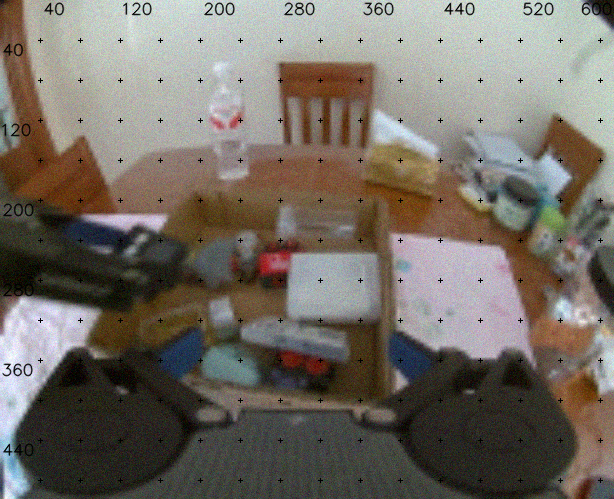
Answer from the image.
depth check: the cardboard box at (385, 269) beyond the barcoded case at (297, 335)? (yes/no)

yes

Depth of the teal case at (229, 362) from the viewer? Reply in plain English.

Relative to the camera, the teal case at (229, 362) sits at a depth of 223mm.

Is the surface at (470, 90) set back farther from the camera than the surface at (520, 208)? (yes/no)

yes

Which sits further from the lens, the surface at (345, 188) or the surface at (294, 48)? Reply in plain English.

Of the surface at (294, 48) and the surface at (345, 188), the more distant from the viewpoint is the surface at (294, 48).

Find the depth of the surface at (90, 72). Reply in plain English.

The distance between the lens and the surface at (90, 72) is 1008mm.

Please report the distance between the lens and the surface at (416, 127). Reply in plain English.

In camera coordinates, the surface at (416, 127) has a depth of 1138mm.

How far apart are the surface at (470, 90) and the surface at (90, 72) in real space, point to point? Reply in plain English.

A straight line from the surface at (470, 90) to the surface at (90, 72) would be 1906mm long.

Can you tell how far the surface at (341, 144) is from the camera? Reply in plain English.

From the viewpoint of this photo, the surface at (341, 144) is 1169mm away.

